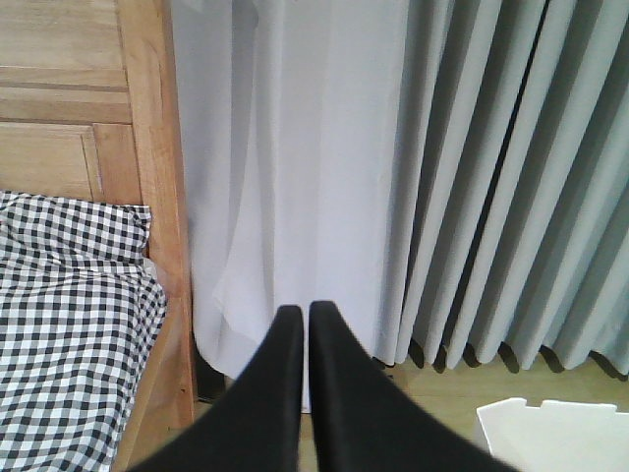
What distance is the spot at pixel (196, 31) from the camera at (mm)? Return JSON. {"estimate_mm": 857}
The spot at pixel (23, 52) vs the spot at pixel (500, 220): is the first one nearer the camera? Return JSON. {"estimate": true}
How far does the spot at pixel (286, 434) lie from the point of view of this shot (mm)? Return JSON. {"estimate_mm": 67}
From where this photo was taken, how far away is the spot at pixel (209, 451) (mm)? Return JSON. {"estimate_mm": 62}
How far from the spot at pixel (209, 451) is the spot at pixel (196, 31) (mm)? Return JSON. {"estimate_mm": 887}
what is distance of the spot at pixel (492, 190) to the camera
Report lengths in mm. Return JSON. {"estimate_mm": 1092}
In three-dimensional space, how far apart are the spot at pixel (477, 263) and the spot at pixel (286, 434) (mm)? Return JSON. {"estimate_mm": 1177}
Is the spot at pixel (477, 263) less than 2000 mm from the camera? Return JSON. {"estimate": true}
